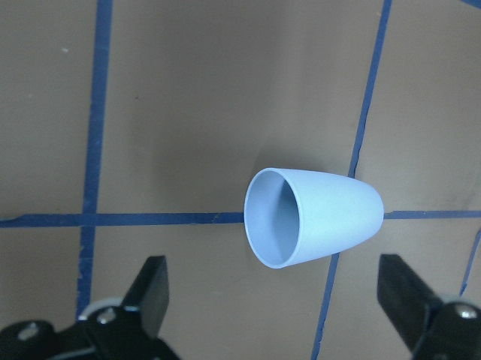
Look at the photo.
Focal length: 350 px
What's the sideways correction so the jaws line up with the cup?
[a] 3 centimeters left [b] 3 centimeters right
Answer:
[b] 3 centimeters right
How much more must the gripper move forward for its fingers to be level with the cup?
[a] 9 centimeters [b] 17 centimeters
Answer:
[a] 9 centimeters
